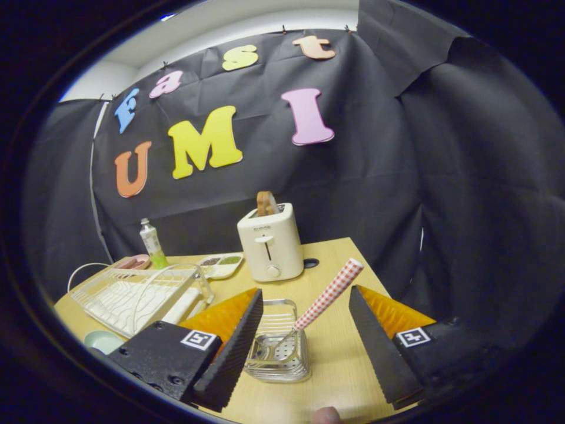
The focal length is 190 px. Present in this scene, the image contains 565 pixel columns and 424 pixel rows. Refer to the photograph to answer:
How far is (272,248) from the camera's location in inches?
14.69

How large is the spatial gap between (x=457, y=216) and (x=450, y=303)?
38.4 cm

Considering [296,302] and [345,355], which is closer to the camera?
[345,355]

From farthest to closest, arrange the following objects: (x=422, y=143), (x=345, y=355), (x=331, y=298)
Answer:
(x=422, y=143) > (x=345, y=355) > (x=331, y=298)

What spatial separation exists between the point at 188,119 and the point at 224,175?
0.377m

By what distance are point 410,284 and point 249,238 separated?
842 millimetres

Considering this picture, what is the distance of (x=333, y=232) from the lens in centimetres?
71.3

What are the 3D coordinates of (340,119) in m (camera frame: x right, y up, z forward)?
(0.216, 0.426, 0.642)

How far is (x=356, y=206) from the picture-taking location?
2.256 feet

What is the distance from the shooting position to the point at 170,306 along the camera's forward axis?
22.9cm

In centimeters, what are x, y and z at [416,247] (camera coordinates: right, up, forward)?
(57.7, -17.8, 66.2)

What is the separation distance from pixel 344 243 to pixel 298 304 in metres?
0.332

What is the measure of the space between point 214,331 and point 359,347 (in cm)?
19.0

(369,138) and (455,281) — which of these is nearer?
(455,281)

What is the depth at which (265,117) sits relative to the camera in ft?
2.188

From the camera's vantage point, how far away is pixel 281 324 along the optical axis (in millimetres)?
245

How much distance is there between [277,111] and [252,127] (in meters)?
0.123

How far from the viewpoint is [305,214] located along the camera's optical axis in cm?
71.2

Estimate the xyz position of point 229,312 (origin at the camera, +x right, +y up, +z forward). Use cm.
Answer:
(-3.7, -7.3, 10.2)

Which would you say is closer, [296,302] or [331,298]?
[331,298]

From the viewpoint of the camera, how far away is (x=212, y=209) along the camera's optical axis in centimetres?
73.2

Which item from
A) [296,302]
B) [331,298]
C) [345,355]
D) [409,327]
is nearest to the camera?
[409,327]

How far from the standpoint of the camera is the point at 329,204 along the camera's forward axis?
27.52 inches
